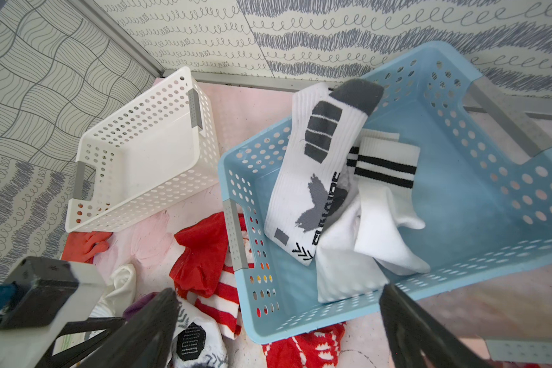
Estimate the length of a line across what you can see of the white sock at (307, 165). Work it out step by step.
Physical span: about 19.9 cm
Edge pixels: (275, 242), (343, 83)
Span in pixels = sqrt((343 - 275)^2 + (242 - 83)^2) = 173 px
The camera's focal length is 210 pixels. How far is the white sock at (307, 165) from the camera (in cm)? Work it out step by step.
Distance = focal length * physical span / span in pixels = 210 * 19.9 / 173 = 24.2 cm
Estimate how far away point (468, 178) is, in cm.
24.7
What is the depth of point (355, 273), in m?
0.24
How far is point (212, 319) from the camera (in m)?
0.27
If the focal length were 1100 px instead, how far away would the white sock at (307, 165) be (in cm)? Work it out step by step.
Distance = focal length * physical span / span in pixels = 1100 * 19.9 / 173 = 126.5 cm
